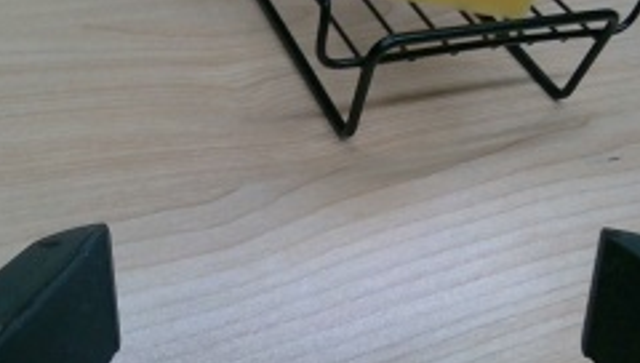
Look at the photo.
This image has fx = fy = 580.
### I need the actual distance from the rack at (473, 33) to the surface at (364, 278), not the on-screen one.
About 9 cm.

